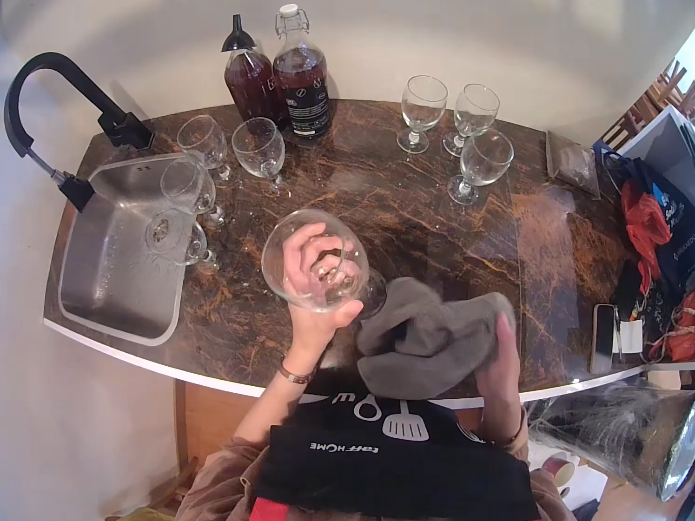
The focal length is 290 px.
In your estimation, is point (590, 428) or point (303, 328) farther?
point (590, 428)

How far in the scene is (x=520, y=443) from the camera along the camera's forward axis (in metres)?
0.253

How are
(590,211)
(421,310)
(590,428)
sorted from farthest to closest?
(590,211), (590,428), (421,310)

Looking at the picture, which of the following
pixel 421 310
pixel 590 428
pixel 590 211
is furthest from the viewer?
pixel 590 211

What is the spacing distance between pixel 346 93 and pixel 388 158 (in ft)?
0.659

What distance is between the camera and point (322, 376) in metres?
0.450

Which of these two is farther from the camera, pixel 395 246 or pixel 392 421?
pixel 395 246

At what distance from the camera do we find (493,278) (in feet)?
1.539

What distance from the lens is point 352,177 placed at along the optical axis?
523mm

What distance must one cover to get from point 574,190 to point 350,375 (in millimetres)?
643

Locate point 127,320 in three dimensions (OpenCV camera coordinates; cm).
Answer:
(-55.0, 15.0, 55.1)

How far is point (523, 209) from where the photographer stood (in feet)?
1.643

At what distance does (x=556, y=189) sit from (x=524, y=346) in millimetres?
360

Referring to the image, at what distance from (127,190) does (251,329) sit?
0.634m

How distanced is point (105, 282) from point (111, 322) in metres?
0.172

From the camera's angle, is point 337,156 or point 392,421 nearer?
point 392,421

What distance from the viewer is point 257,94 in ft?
1.452

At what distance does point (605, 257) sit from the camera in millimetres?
467

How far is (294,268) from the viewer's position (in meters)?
0.269

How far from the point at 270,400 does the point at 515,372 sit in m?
0.271

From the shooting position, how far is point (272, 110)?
1.607 feet

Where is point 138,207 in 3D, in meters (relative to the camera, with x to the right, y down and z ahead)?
(-0.695, -0.174, 0.759)

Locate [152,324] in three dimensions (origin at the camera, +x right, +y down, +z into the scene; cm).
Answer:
(-45.5, 15.1, 54.7)
